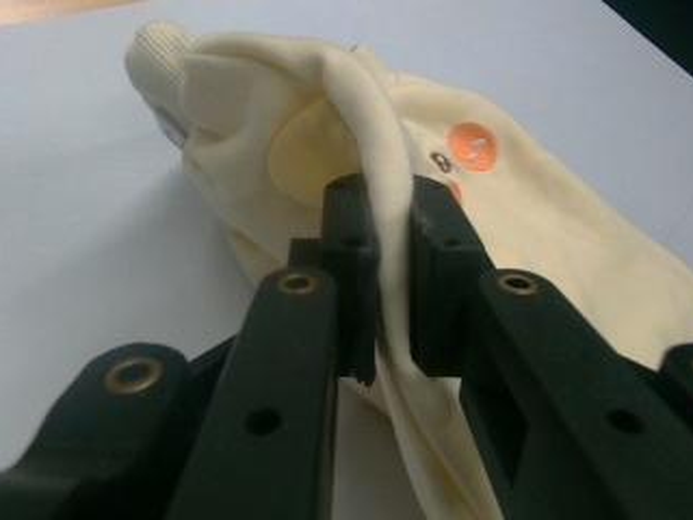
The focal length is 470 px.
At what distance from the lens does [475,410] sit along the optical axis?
83 mm

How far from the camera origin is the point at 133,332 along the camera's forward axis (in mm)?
173

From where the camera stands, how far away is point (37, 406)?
0.498 ft

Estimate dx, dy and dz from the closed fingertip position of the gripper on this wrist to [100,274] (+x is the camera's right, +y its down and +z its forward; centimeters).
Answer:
(-10.0, 1.0, 7.2)

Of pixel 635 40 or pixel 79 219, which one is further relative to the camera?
pixel 635 40

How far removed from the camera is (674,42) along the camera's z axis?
1.614 feet

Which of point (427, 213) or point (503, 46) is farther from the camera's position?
point (503, 46)

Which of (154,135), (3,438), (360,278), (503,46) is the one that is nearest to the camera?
(360,278)

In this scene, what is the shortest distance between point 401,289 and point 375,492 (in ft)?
0.354

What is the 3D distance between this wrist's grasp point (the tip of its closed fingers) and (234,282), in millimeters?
104

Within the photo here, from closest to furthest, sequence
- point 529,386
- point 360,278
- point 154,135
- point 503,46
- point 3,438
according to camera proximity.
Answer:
point 529,386, point 360,278, point 3,438, point 154,135, point 503,46

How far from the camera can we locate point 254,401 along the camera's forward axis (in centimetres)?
5.7

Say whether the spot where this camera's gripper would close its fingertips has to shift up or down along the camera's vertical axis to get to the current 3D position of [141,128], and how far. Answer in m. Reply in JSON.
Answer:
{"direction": "up", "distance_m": 0.057}

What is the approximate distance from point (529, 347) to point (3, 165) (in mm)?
212

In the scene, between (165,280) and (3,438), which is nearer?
(3,438)

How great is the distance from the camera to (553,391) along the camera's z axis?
0.057m

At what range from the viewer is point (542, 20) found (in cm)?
42.1

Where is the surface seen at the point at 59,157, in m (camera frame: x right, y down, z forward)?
(-0.122, -0.044, 0.200)

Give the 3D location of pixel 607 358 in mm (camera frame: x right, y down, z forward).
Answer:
(35, 13, 63)

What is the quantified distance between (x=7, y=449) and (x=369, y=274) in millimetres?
134

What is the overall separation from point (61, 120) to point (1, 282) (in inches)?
3.23

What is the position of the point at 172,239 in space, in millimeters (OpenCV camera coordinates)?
(-73, -9, 197)

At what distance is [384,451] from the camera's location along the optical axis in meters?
0.181

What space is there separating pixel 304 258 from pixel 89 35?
0.221m

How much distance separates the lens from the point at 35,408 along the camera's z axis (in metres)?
0.151

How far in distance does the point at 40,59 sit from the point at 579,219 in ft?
0.965

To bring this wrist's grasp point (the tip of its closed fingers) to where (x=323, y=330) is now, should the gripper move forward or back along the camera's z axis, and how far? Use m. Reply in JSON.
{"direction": "back", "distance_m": 0.038}
